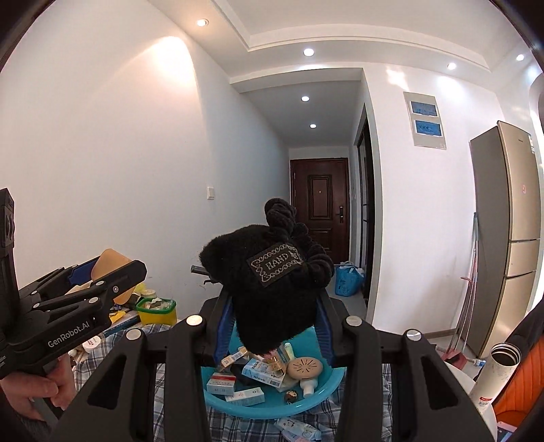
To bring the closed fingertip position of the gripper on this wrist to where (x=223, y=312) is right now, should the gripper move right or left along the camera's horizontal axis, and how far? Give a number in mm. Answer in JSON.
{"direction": "left", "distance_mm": 21}

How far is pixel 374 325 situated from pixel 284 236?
180.6 centimetres

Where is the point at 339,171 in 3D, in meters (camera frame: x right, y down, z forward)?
(1.400, -1.132, 3.987)

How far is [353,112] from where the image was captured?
7.599ft

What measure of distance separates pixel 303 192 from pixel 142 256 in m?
3.696

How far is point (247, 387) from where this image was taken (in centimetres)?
35.7

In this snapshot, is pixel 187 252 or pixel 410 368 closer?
pixel 410 368

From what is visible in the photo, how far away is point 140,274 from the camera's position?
14.4 centimetres

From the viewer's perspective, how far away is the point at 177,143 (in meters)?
1.116

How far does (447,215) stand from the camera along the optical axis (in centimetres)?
121.5

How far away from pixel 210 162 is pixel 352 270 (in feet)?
7.095

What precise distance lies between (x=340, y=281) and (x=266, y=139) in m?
2.201

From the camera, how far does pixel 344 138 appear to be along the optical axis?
3.437 m

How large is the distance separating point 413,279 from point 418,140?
110.4cm

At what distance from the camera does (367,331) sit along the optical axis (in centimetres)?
6.6

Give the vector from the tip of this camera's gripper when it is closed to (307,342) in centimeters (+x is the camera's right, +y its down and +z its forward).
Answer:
(9.4, 25.8, 34.4)

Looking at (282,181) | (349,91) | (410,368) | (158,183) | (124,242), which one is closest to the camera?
(410,368)

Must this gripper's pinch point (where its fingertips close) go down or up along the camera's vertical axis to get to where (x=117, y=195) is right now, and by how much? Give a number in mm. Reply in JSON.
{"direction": "up", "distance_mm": 178}

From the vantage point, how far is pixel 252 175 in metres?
2.296

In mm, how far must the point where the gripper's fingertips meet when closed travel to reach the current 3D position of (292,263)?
39

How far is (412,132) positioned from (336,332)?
5.872ft

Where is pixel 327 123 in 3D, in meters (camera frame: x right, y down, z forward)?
(0.870, -1.585, 2.827)

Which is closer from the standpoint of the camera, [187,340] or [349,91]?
[187,340]

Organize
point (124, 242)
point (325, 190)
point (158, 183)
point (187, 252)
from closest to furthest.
point (124, 242)
point (158, 183)
point (187, 252)
point (325, 190)

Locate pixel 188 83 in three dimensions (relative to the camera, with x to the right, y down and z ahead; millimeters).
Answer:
(-562, -984, 1106)

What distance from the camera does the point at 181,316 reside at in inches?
45.62

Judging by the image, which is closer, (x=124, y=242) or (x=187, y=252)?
(x=124, y=242)
